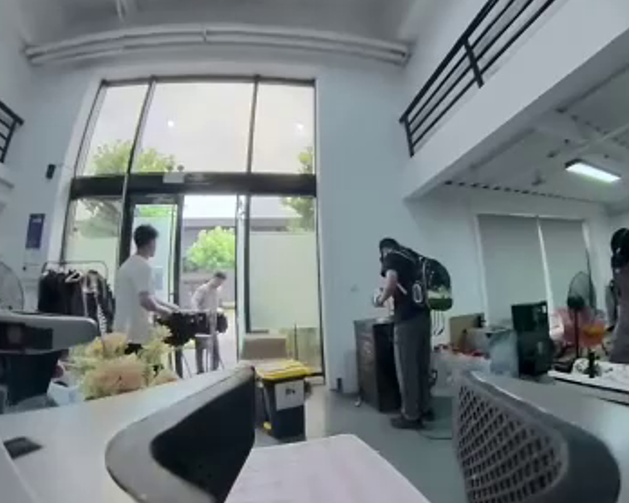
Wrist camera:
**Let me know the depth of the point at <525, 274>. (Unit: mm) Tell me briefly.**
The distance from the camera to the point at <525, 274> is 3408 millimeters.

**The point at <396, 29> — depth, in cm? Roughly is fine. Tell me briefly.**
The distance from the camera to the point at <396, 29> is 327 centimeters.

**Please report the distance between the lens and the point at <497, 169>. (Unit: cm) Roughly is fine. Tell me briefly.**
The range from the camera to the point at <497, 169> is 282 centimeters.

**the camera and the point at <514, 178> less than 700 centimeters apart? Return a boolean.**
true

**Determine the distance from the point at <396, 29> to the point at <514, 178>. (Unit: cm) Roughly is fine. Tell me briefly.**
Going straight from the point at <396, 29> to the point at <514, 178> covers 280 centimeters.

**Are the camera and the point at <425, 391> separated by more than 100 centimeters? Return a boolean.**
true

